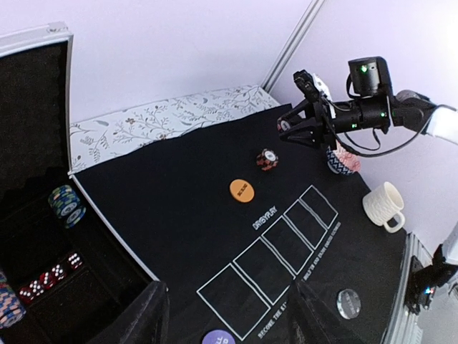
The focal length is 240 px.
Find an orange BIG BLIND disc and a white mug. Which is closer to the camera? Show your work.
Orange BIG BLIND disc: pixel (242, 191), depth ≈ 45.1 cm
White mug: pixel (383, 203), depth ≈ 54.4 cm
Compare the depths: 45.1 < 54.4
Closer to the camera: orange BIG BLIND disc
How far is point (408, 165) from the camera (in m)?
0.608
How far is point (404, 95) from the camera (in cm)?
33.4
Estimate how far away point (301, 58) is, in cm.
72.9
